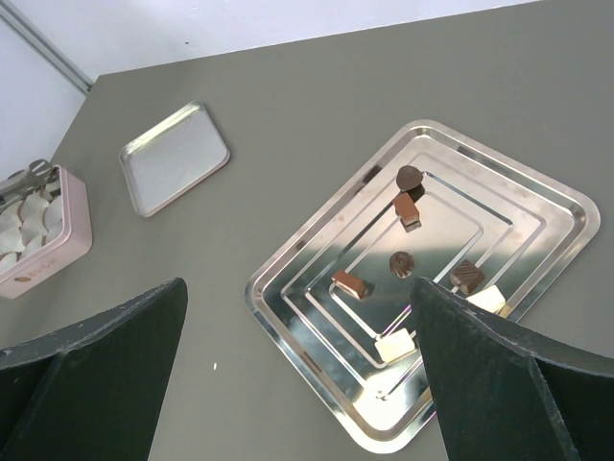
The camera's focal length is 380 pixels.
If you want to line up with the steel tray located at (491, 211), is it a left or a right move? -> right
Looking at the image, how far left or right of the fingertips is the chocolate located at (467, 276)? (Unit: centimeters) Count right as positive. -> +17.4
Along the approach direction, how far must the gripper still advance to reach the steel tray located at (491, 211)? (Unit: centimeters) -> 21.6
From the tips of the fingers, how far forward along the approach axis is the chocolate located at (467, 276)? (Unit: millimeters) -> 139
